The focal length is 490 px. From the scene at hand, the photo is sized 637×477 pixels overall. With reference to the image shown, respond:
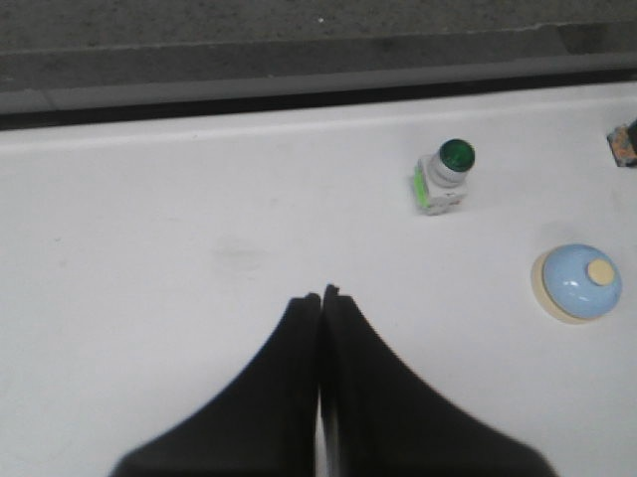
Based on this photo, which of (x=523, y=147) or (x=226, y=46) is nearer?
(x=226, y=46)

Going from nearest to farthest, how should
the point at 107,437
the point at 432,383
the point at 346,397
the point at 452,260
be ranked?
the point at 346,397 → the point at 107,437 → the point at 432,383 → the point at 452,260

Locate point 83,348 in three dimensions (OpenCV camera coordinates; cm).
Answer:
(-16.3, 9.1, 34.0)

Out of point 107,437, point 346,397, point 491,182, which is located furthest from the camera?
point 491,182

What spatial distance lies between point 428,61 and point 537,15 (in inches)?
3.41

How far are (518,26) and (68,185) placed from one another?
364 millimetres

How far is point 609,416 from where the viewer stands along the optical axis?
367 millimetres

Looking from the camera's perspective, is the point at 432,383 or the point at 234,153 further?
the point at 234,153

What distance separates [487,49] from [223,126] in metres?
0.22

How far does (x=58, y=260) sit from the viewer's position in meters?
0.36

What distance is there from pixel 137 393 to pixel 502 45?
0.37m

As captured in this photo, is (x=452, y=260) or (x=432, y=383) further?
(x=452, y=260)

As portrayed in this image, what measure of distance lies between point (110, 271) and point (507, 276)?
12.15 inches

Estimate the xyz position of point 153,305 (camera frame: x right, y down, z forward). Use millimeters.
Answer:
(-120, 65, 357)

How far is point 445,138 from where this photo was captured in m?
0.44

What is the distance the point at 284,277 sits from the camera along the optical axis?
1.236ft

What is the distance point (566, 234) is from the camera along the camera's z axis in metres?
0.42

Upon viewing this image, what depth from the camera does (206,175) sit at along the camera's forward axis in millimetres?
401

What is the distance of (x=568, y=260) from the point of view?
37.5cm

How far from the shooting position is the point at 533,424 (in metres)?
0.36

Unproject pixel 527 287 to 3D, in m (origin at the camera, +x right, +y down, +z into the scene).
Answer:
(0.168, 0.058, 0.398)

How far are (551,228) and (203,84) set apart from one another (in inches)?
12.36

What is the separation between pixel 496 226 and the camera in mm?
415
